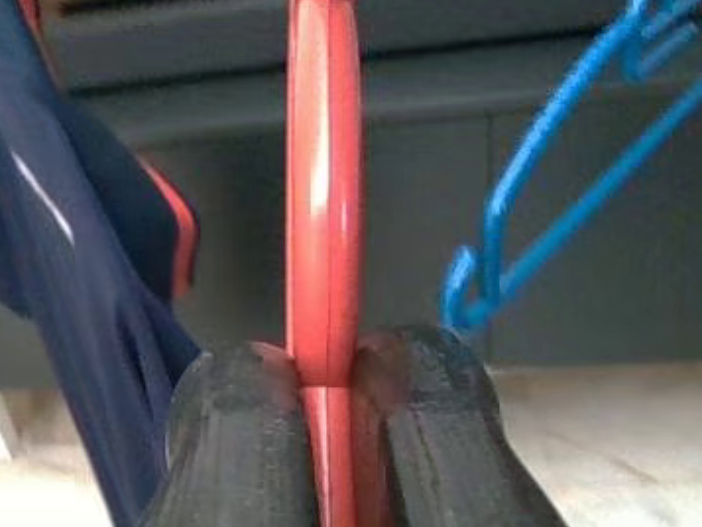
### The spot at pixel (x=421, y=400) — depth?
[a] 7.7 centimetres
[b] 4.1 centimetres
[a] 7.7 centimetres

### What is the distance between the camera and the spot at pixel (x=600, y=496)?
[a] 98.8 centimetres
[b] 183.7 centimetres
[a] 98.8 centimetres

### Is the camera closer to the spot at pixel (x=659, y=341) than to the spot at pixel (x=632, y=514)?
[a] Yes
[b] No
[a] Yes

